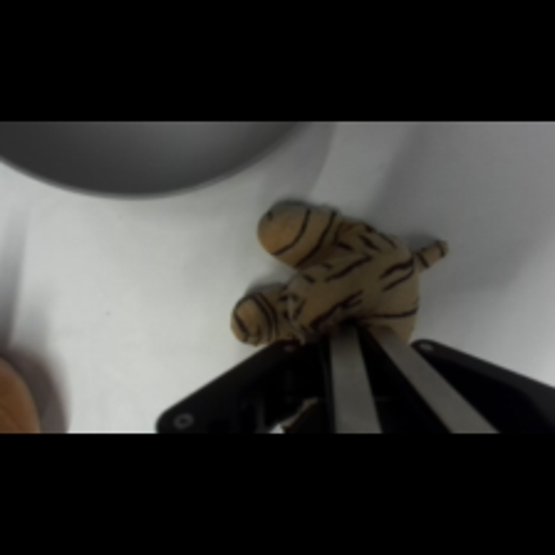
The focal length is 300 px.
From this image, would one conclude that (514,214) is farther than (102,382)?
No

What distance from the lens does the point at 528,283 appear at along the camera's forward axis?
0.167 metres

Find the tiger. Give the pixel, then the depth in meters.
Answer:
(333, 288), 0.120 meters

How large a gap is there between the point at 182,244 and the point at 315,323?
9.4 centimetres

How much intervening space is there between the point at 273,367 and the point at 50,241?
158 mm

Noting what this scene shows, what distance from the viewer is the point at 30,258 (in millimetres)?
177

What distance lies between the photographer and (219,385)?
0.305 feet

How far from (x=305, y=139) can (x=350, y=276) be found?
80mm

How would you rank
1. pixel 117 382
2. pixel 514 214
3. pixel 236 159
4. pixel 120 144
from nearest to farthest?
pixel 236 159, pixel 120 144, pixel 514 214, pixel 117 382

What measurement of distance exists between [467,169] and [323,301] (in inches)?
4.29

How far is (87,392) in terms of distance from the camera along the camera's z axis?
0.646 feet

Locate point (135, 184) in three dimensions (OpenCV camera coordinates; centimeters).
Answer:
(-5.4, -3.7, 11.3)

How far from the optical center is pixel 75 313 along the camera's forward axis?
184mm

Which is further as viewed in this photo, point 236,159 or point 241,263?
point 241,263

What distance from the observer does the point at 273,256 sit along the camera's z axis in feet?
0.507

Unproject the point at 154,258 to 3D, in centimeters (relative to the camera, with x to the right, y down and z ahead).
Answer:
(-7.2, -1.3, 17.3)

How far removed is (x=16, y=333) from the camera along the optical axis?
189 millimetres

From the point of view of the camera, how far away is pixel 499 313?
17.2 cm
